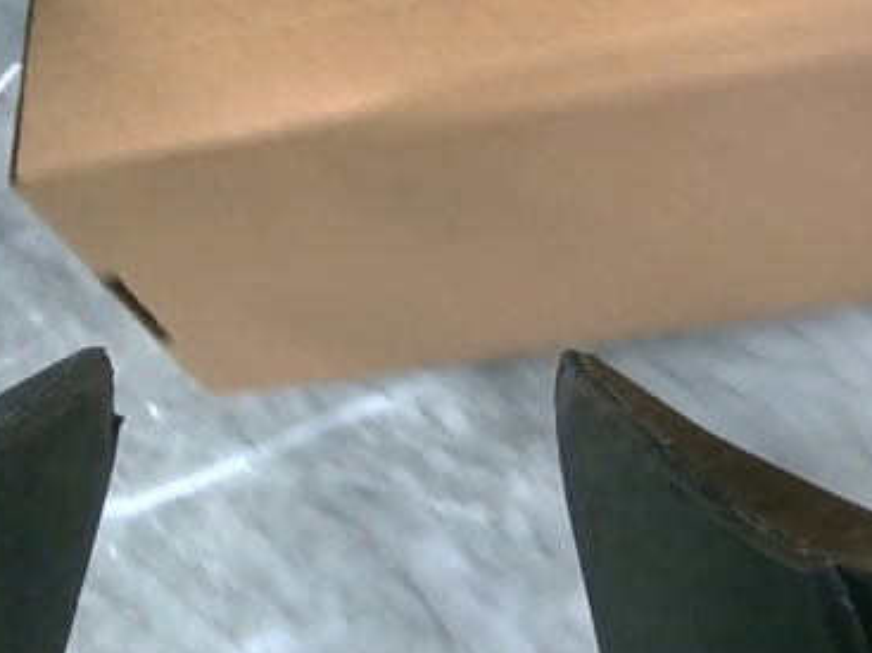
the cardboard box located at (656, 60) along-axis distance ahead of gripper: 24 millimeters
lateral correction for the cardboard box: right
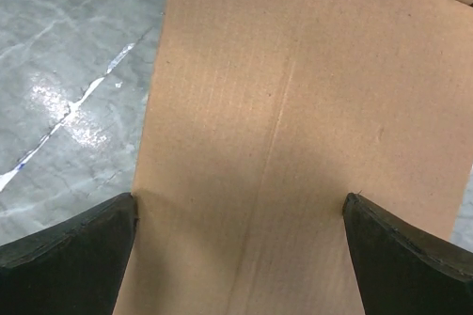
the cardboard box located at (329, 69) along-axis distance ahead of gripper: 33 millimeters
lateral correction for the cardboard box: right
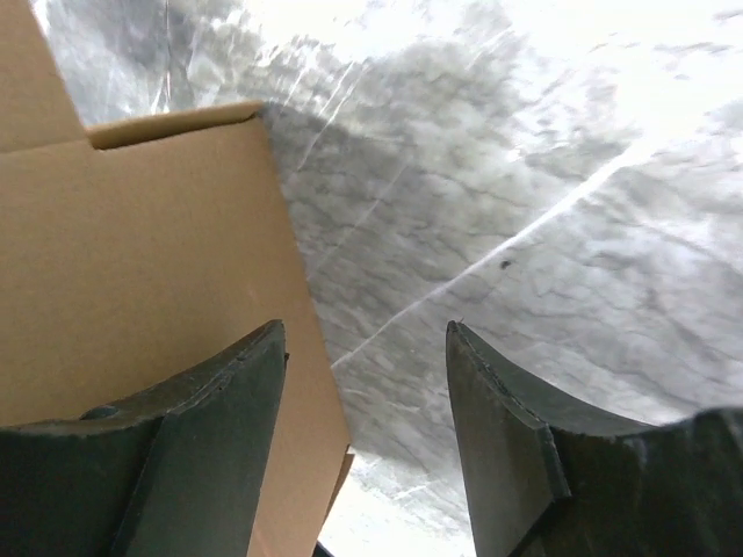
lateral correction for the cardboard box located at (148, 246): left
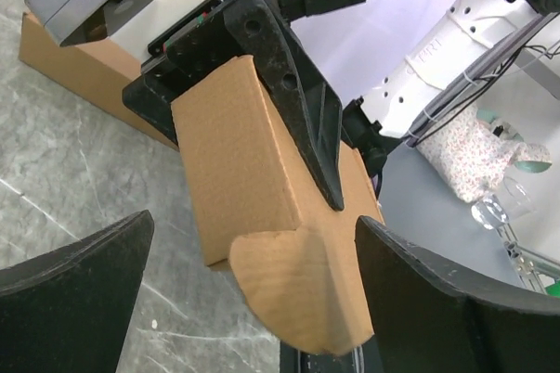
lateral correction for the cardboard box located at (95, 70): left
